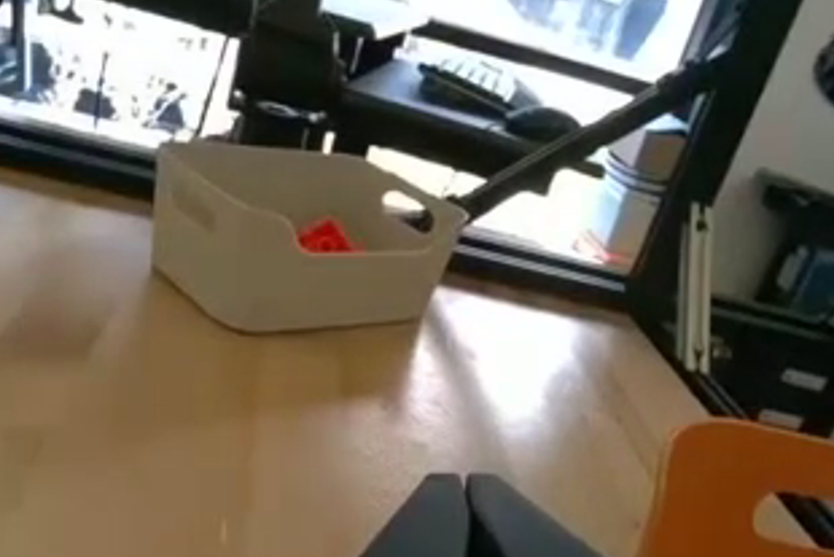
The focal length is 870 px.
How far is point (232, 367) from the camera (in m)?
0.520
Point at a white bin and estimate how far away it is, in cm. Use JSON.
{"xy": [326, 291], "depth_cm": 57.8}
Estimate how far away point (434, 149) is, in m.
1.158
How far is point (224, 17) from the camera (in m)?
1.140
